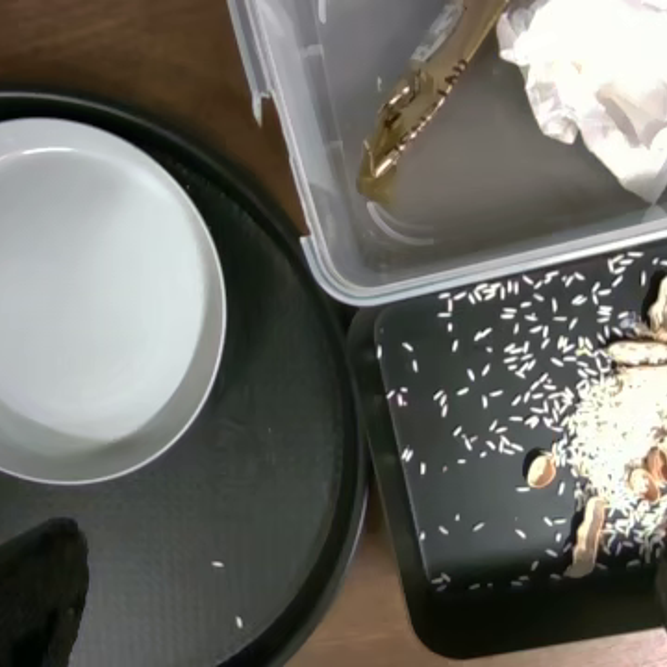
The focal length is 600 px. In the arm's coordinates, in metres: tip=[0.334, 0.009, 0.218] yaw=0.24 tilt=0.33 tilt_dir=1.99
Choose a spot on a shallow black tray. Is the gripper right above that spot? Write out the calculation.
Shallow black tray: at (499, 619)
Spot straight below the gripper: (396, 356)
Error right in the image ≈ 0.057 m
Error up in the image ≈ -0.140 m
Image right, in the arm's axes = (cos(yaw), sin(yaw)) = (cos(0.24), sin(0.24)) = (0.971, 0.238)
Image up, in the arm's axes = (-sin(yaw), cos(yaw)) = (-0.238, 0.971)
Move = error right × image right + error up × image up = 0.057 × (0.971, 0.238) + (-0.140) × (-0.238, 0.971) = (0.089, -0.122) m
Target = tip + move = (0.334, 0.009) + (0.089, -0.122) = (0.423, -0.113) m
Length of the move = √(0.089² + (-0.122)²) = 0.151 m
Lined up (within 0.02 m)? 0.151 ≥ 0.02, so no
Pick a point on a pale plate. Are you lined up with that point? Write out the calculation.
Pale plate: at (50, 293)
Spot straight below the gripper: (396, 356)
Error right in the image ≈ -0.187 m
Error up in the image ≈ 0.030 m
Image right, in the arm's axes = (cos(yaw), sin(yaw)) = (cos(0.24), sin(0.24)) = (0.971, 0.238)
Image up, in the arm's axes = (-sin(yaw), cos(yaw)) = (-0.238, 0.971)
Move = error right × image right + error up × image up = -0.187 × (0.971, 0.238) + 0.030 × (-0.238, 0.971) = (-0.189, -0.015) m
Target = tip + move = (0.334, 0.009) + (-0.189, -0.015) = (0.145, -0.006) m
Length of the move = √((-0.189)² + (-0.015)²) = 0.190 m
Lined up (within 0.02 m)? 0.190 ≥ 0.02, so no
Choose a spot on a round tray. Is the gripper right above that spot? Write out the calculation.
Round tray: at (219, 530)
Spot straight below the gripper: (396, 356)
Error right in the image ≈ -0.098 m
Error up in the image ≈ -0.102 m
Image right, in the arm's axes = (cos(yaw), sin(yaw)) = (cos(0.24), sin(0.24)) = (0.971, 0.238)
Image up, in the arm's axes = (-sin(yaw), cos(yaw)) = (-0.238, 0.971)
Move = error right × image right + error up × image up = -0.098 × (0.971, 0.238) + (-0.102) × (-0.238, 0.971) = (-0.071, -0.122) m
Target = tip + move = (0.334, 0.009) + (-0.071, -0.122) = (0.263, -0.113) m
Length of the move = √((-0.071)² + (-0.122)²) = 0.141 m
Lined up (within 0.02 m)? 0.141 ≥ 0.02, so no
